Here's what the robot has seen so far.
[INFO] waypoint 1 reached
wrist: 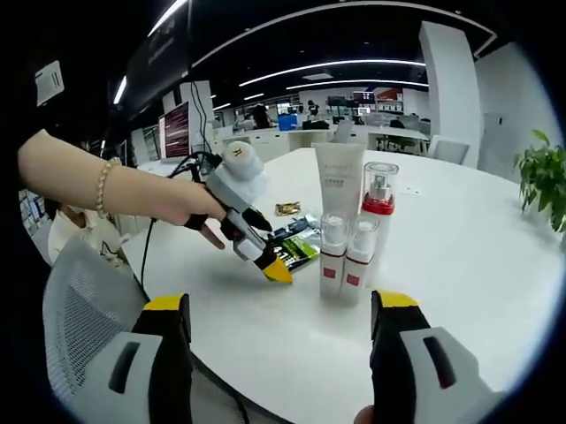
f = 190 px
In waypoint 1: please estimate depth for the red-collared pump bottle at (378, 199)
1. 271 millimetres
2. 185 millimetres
2. 185 millimetres
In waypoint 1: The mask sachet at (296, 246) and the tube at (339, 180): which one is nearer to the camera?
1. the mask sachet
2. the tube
2. the tube
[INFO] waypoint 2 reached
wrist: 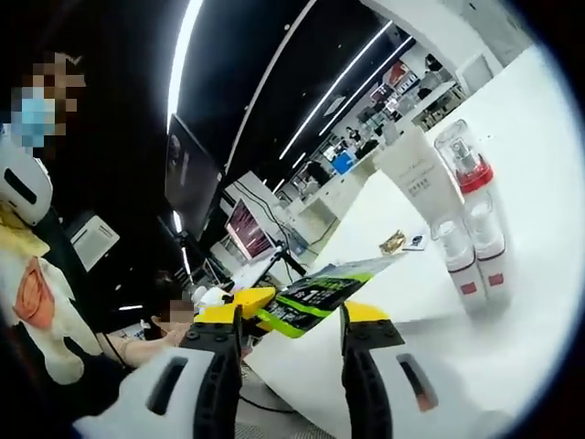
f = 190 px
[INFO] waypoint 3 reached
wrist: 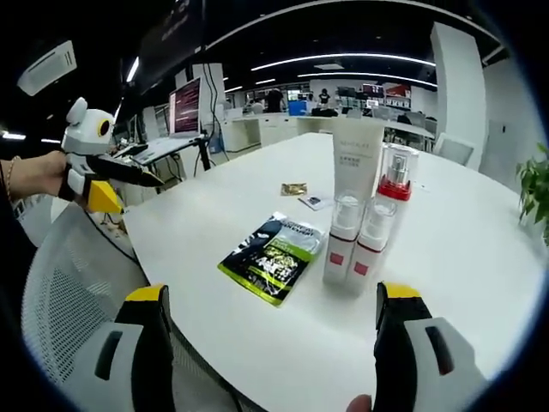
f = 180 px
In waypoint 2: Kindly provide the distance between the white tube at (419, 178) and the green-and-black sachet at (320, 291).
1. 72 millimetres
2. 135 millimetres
2. 135 millimetres
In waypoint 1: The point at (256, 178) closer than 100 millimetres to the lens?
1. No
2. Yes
1. No
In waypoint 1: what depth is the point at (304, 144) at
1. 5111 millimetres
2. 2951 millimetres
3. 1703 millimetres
2. 2951 millimetres
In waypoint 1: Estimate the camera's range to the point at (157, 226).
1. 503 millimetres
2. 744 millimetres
1. 503 millimetres
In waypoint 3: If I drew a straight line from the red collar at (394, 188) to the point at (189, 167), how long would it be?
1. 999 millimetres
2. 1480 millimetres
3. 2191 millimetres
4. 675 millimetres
3. 2191 millimetres
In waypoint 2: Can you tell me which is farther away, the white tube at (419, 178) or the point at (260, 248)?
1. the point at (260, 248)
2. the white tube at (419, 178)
1. the point at (260, 248)
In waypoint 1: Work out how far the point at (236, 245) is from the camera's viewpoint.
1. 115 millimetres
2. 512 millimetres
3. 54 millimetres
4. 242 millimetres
4. 242 millimetres
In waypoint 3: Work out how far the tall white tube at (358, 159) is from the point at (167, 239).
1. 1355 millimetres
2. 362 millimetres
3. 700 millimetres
2. 362 millimetres
